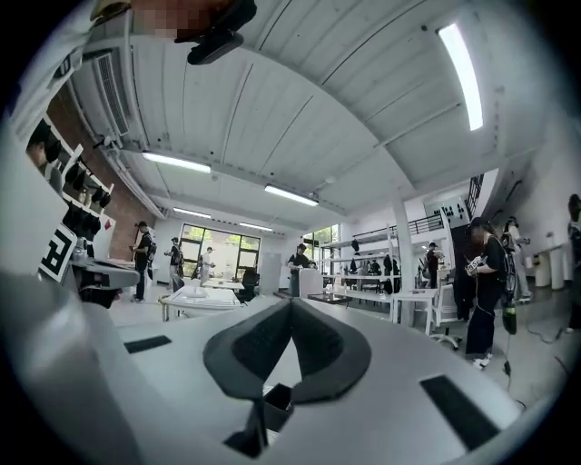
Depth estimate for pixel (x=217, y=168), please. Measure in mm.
2254 millimeters

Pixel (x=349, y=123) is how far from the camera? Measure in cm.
148.4 centimeters

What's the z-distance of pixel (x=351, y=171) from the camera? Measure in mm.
2374 millimeters

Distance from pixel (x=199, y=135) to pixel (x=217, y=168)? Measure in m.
0.689 meters

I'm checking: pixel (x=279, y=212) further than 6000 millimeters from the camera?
no

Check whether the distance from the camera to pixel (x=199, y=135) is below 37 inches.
no

